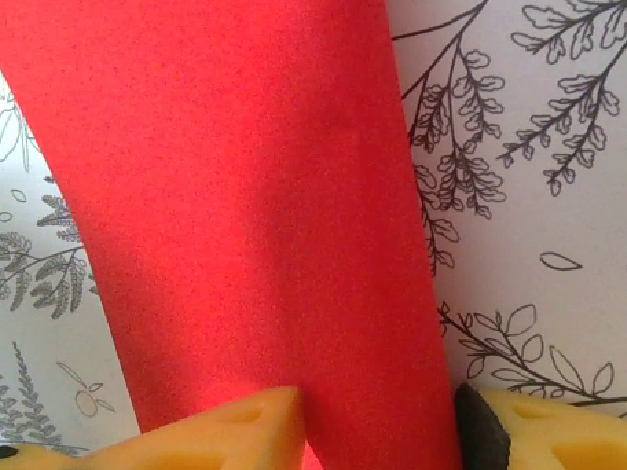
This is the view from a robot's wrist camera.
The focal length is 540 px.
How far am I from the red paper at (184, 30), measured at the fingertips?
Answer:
about 73mm
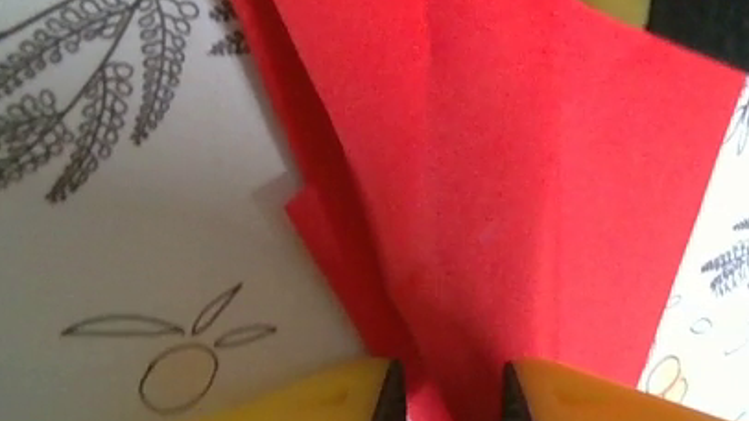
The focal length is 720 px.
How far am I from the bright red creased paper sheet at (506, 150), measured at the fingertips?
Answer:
about 32mm
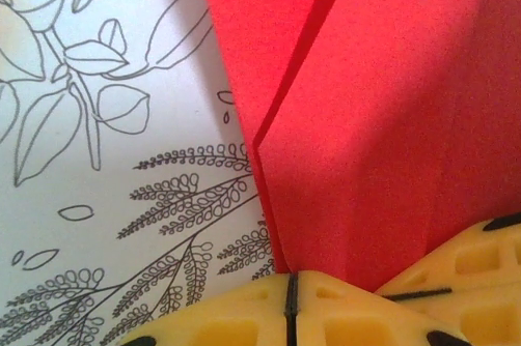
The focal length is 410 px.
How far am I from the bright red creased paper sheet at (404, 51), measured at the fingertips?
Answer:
about 60mm
